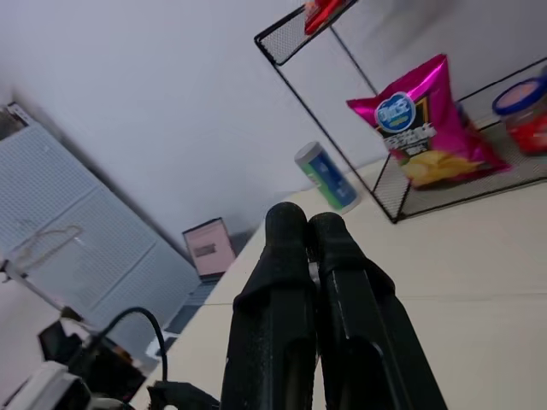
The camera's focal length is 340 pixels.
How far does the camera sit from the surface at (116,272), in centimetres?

148.9 cm

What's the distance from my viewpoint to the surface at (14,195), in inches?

52.0 in

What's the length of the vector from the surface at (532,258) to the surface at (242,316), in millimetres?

369 mm

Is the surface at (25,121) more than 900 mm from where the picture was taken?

Yes

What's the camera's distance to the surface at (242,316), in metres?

0.066 m

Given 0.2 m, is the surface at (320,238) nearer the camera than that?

Yes

